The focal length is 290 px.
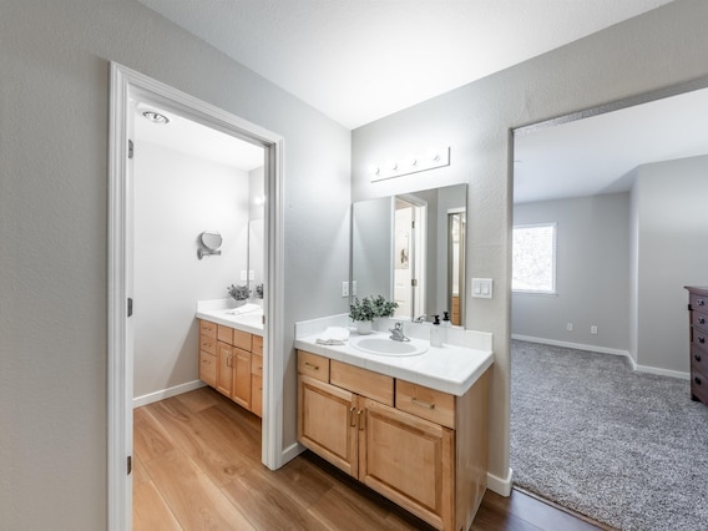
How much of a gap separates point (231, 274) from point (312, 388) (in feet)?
6.67

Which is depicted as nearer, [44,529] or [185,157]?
[44,529]

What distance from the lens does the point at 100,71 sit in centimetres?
124

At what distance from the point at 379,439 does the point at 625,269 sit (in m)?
4.92

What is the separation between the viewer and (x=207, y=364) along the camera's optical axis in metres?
3.05

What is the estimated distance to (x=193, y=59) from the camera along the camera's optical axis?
1536 mm

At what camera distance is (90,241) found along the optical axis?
1.23 meters

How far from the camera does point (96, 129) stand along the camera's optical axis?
4.07ft

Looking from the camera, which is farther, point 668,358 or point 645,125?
point 668,358

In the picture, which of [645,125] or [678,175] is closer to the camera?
[645,125]

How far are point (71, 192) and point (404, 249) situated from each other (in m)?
1.89

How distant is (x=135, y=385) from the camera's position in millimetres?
2746

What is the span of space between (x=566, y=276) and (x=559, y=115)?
4.24 m

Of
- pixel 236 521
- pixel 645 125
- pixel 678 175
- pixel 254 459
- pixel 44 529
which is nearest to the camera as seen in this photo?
pixel 44 529

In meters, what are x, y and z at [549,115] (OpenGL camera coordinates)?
(1.08, 0.83, -1.57)

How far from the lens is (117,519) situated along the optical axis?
1.26 meters

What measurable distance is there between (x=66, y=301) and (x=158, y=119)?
185 cm

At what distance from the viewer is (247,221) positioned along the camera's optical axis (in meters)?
3.58

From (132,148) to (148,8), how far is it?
64 cm

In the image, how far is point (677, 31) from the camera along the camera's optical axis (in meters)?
1.24

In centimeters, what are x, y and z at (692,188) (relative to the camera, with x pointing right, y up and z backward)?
(394, 89, -326)

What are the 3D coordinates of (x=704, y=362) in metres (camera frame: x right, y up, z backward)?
(3.30, -0.91, -2.63)

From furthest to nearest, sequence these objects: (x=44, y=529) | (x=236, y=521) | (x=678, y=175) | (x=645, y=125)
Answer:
(x=678, y=175) > (x=645, y=125) > (x=236, y=521) > (x=44, y=529)
